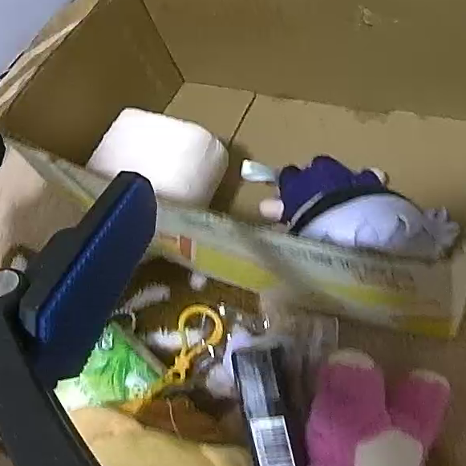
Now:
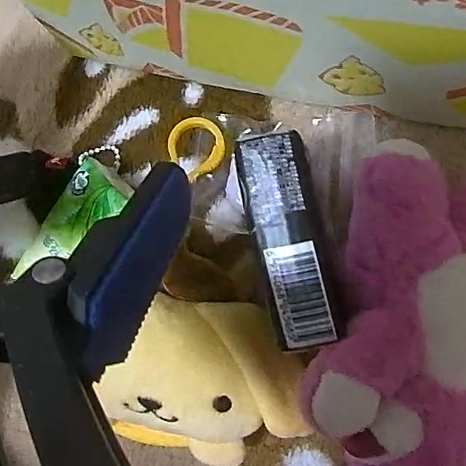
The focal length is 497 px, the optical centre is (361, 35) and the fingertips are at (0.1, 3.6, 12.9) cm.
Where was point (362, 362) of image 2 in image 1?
out of view
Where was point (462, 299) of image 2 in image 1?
[389, 459]
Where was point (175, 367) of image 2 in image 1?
out of view
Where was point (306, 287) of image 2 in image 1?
[279, 446]
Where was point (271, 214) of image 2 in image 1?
[256, 399]
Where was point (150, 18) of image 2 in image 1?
[166, 237]
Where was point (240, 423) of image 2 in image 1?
out of view
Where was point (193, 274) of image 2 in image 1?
[198, 427]
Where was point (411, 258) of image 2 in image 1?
[353, 432]
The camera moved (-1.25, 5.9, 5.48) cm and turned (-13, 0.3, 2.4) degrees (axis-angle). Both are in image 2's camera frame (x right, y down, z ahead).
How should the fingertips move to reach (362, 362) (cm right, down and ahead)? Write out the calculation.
Same point in image 1: out of view, so can't triangulate
Depth by eye ≈ 10.9 cm
Right of the camera ≈ 0.0 cm
Down from the camera ≈ 8.5 cm
Offset = (right, down, depth) − fingertips = (0.0, 8.5, 10.9) − (0.1, 3.6, 12.9) = (-0.1, 4.9, -2.0) cm
Would closing now pinch that exact spot? no
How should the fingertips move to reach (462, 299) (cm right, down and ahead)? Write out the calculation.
Same point in image 1: (389, 459)
Lens distortion: significant, but it mostly cancels in the depth
Without the rotation = (389, 459) rotated by (13, -0.3, -2.4) degrees = (396, 292)
Parallax in x = 396 − 462 = -66 px
Pixels from centre = 396 − 361 = 35 px
Depth = (focal length × move right − pixels from centre × move ahead) / parallax = (497 × (-1.25) − 35 × 5.48) / (-66) = (-621.25 − 191.8) / (-66) = -813.05 / (-66) = 12.3 cm
Right of the camera ≈ 2.8 cm
Down from the camera ≈ 7.4 cm
Offset = (right, down, depth) − fingertips = (2.8, 7.4, 12.3) − (0.1, 3.6, 12.9) = (2.7, 3.8, -0.6) cm
Would closing now pinch that exact spot? no
